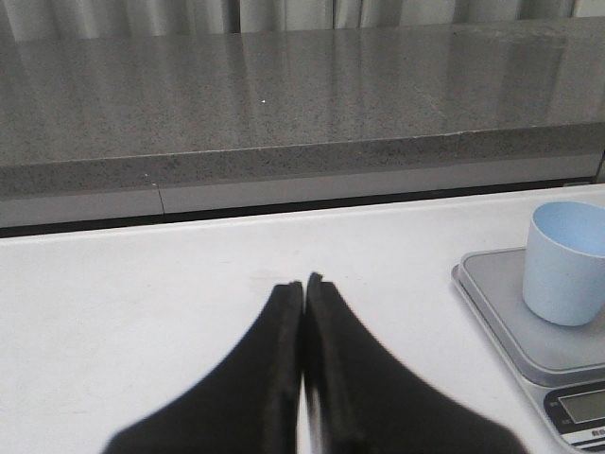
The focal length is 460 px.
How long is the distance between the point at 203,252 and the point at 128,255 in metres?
0.085

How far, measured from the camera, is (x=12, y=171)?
0.520 metres

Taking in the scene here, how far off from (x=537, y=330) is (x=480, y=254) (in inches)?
3.90

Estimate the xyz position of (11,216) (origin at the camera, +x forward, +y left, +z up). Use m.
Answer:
(0.560, 0.349, -0.012)

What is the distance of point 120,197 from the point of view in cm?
56.4

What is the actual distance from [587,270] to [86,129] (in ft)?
1.868

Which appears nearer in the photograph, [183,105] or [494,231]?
[494,231]

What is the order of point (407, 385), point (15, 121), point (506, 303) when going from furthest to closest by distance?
point (15, 121)
point (506, 303)
point (407, 385)

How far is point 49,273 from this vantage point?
1.668 ft

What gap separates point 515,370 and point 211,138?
404 mm

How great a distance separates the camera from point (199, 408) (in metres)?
0.066

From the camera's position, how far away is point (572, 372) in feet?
1.141

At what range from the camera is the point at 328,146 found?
0.552 metres

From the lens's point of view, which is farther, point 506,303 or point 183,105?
point 183,105

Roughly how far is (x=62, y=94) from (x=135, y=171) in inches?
10.98

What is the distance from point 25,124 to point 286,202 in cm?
36.1

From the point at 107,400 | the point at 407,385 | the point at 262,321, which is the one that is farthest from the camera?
the point at 107,400

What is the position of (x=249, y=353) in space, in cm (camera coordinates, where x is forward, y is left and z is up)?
(8.4, 1.0, -2.7)

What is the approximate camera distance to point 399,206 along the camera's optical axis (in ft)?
1.989

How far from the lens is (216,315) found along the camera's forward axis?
17.76 inches

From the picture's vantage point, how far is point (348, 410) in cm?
6.6

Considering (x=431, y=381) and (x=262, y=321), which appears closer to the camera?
(x=262, y=321)

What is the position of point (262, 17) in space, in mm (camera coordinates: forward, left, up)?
(1061, 93, 429)
